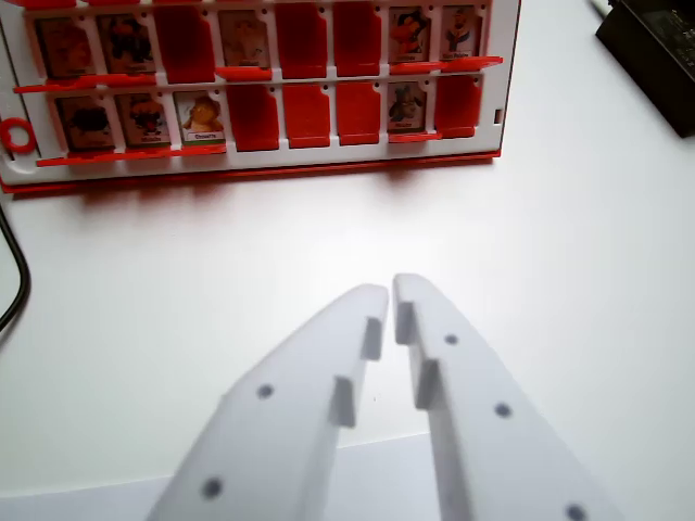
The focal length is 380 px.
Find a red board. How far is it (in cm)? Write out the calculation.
Position in the image: (307, 113)
Edges: (285, 116), (328, 113)
Apparent span = √((328 − 285)² + (116 − 113)²) = 43 px
True span ≈ 2.6 cm
Distance from the camera = focal length × true span ÷ apparent span = 380 × 2.6 ÷ 43 = 23.0 cm
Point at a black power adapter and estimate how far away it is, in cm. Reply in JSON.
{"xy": [647, 35], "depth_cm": 28.2}
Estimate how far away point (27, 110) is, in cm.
20.4
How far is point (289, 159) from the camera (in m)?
0.24
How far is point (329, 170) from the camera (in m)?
0.25
